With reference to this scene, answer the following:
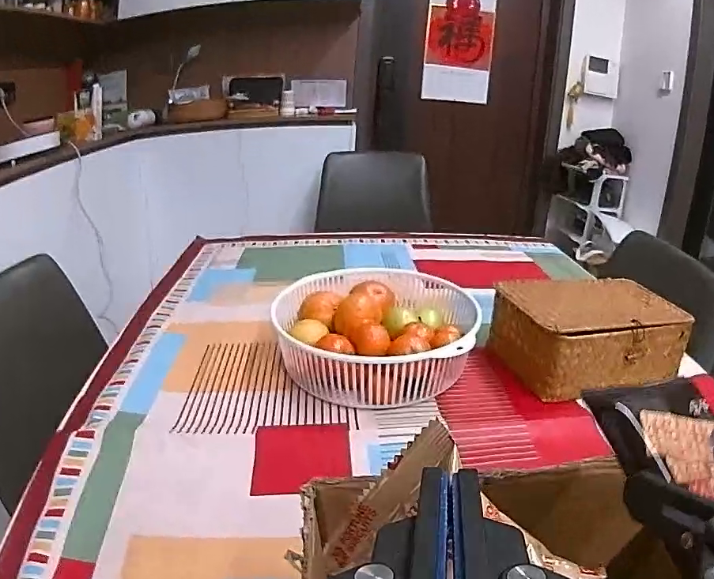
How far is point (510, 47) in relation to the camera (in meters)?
2.15

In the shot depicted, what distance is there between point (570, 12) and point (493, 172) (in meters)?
0.94

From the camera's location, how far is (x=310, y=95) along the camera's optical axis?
2.00m

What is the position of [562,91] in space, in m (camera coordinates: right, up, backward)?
(0.933, 0.992, -2.060)

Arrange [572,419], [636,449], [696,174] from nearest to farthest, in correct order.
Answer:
1. [636,449]
2. [572,419]
3. [696,174]

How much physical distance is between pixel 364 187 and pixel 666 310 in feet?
4.05

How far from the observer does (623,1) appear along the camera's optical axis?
1.86m

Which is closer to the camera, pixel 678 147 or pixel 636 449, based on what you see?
pixel 636 449

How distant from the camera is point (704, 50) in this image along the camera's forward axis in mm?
1367

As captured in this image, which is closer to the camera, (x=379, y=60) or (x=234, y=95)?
(x=234, y=95)

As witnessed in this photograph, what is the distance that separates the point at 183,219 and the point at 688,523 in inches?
80.00

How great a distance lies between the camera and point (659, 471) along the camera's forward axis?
0.13 m

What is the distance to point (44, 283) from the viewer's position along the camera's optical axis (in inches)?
30.49

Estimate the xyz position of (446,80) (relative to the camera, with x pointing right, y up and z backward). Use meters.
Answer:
(0.394, 1.037, -2.213)

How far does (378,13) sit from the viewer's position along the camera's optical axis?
80.85 inches

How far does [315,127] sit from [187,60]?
741 mm

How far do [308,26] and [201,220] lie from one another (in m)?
0.95

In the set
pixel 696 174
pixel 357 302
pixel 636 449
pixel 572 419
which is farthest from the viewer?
pixel 696 174

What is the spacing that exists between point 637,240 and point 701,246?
41.39 inches

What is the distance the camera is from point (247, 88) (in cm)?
196.9

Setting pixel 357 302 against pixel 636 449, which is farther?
pixel 357 302

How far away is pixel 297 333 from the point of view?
0.57 metres

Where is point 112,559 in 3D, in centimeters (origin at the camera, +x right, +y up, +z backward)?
(-21.5, -20.9, -32.2)
